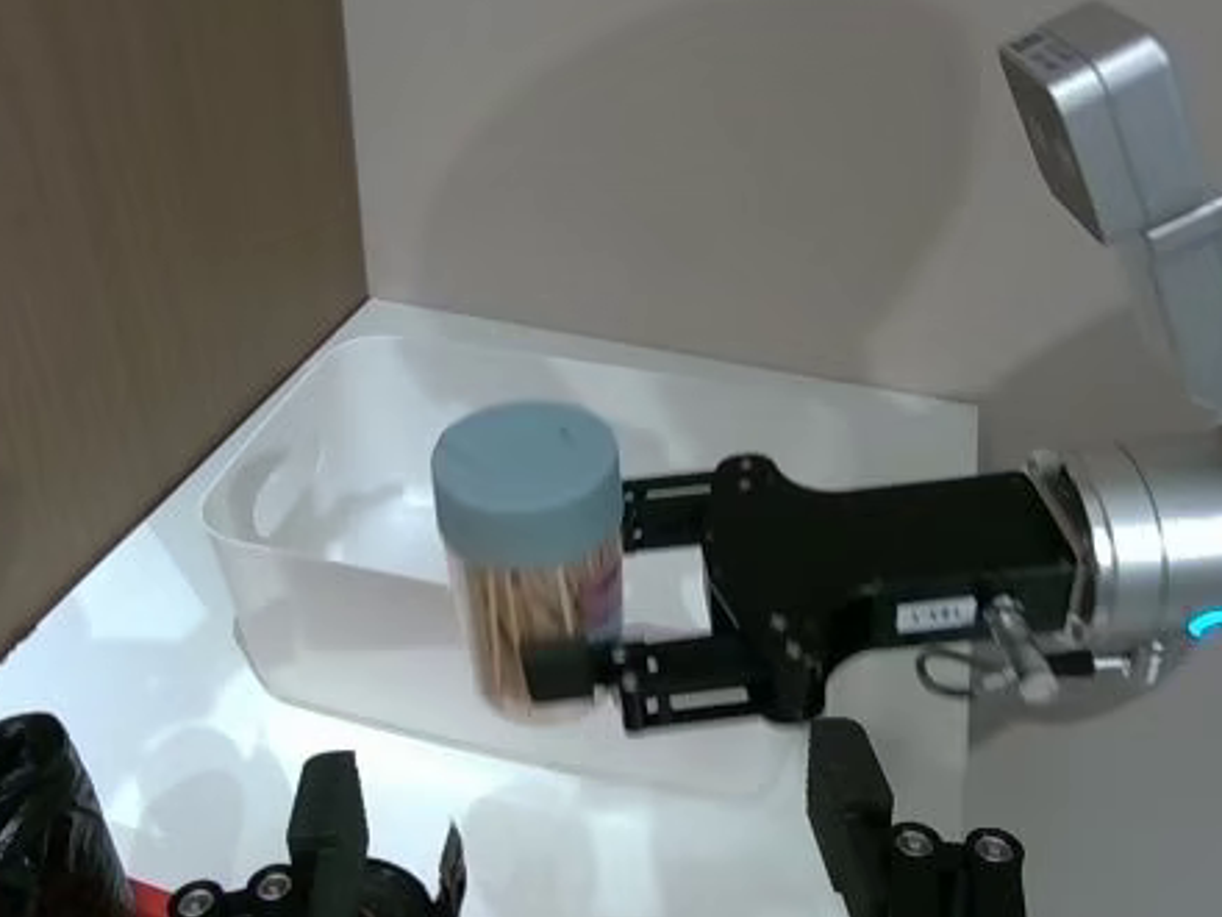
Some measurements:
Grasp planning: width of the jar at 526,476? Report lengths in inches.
1.8 in.
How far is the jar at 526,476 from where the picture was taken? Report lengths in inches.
11.1 in.
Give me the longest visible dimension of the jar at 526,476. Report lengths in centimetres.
8.7 cm.
